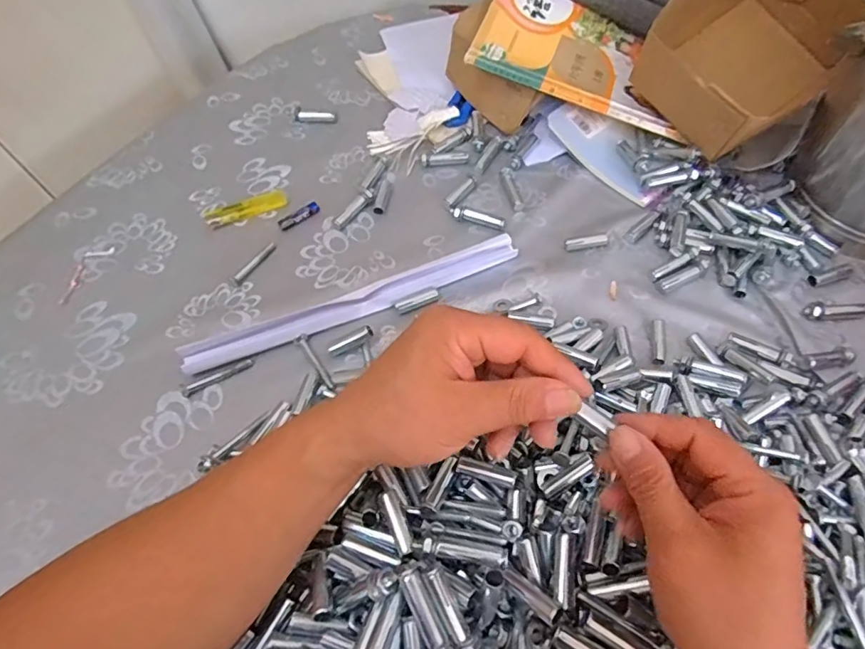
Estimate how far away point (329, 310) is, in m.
0.443
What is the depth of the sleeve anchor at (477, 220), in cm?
49.8
